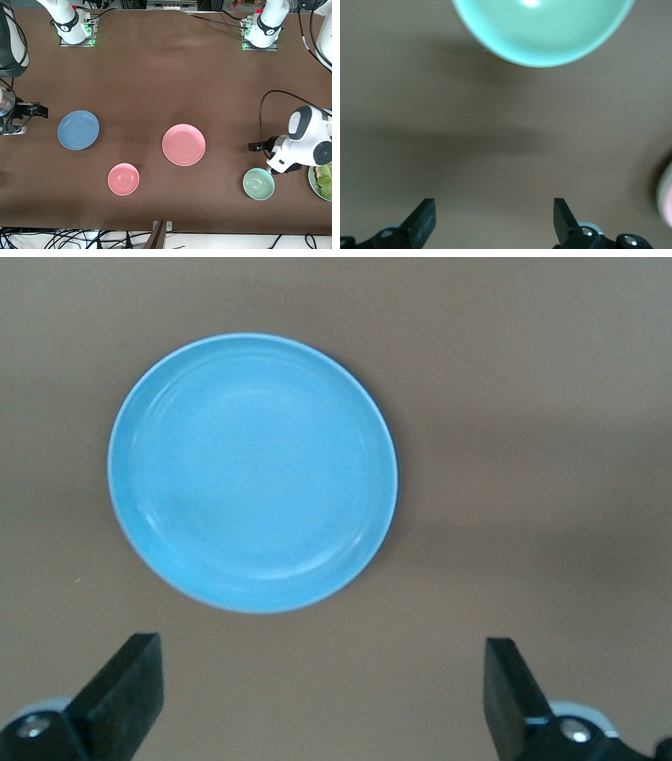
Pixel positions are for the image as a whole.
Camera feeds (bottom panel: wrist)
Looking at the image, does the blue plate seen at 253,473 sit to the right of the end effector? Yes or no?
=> No.
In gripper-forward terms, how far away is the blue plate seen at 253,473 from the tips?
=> 23.4 cm.
